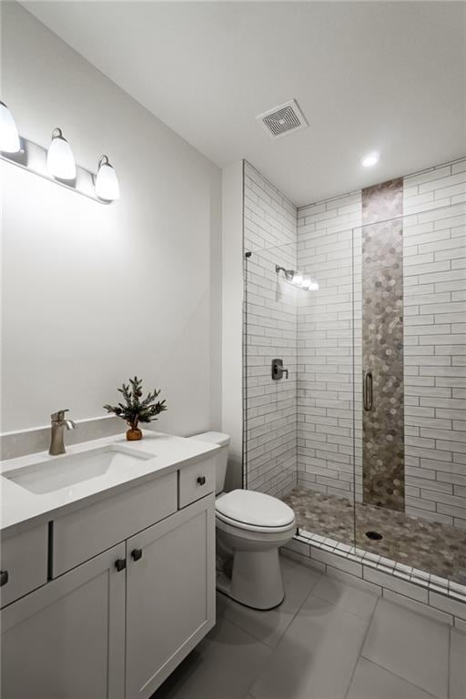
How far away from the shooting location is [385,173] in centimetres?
242

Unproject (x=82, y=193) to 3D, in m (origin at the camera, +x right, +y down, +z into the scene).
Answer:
(-0.69, -0.72, 1.44)

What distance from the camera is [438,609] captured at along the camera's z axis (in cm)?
155

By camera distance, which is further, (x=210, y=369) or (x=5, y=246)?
(x=210, y=369)

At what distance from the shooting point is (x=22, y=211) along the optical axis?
4.09 ft

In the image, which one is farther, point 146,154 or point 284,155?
point 284,155

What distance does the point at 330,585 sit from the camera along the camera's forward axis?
177cm

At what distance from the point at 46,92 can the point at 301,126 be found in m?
1.38

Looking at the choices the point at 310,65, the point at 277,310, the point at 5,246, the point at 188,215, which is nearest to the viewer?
the point at 5,246

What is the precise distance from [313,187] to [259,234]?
0.69 metres

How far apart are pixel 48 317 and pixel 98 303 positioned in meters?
0.25

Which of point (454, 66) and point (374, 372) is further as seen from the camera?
point (374, 372)

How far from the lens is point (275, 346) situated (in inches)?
97.4

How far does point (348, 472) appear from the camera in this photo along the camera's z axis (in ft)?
7.91

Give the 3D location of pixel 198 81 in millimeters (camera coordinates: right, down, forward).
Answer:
(-177, -1390, 1626)

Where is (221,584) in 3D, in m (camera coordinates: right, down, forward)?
(-0.06, 1.31, 1.74)

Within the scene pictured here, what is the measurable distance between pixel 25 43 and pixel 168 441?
1.79m

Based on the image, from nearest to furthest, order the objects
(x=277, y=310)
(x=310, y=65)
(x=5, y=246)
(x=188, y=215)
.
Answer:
(x=5, y=246)
(x=310, y=65)
(x=188, y=215)
(x=277, y=310)

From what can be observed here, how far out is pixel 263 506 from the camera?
171cm

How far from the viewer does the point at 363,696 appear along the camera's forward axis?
118 cm

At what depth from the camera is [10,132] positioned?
1.14m

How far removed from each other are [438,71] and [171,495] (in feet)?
7.62

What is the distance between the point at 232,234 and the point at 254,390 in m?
1.16
